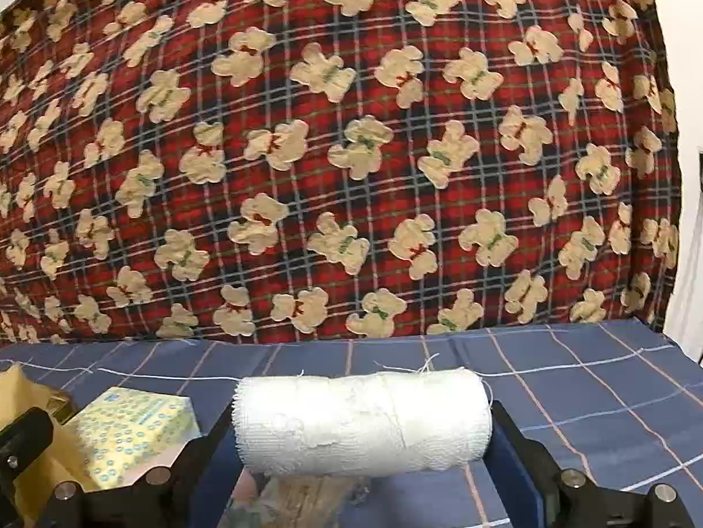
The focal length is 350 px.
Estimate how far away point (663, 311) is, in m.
0.414
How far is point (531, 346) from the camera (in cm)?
38.8
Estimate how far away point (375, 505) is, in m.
0.197
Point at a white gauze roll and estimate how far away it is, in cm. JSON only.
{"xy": [386, 421], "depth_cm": 9.5}
